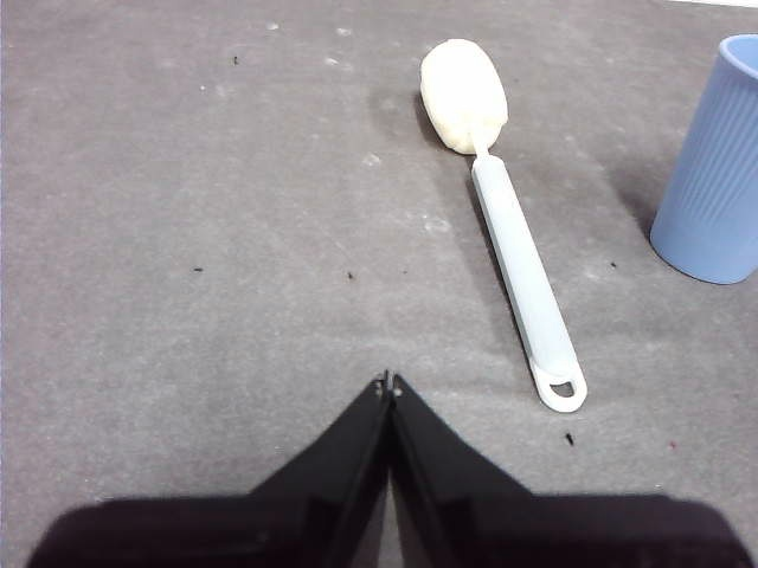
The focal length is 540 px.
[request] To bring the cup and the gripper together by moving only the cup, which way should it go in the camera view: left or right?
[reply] left
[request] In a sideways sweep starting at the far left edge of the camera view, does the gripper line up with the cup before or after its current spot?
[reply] after
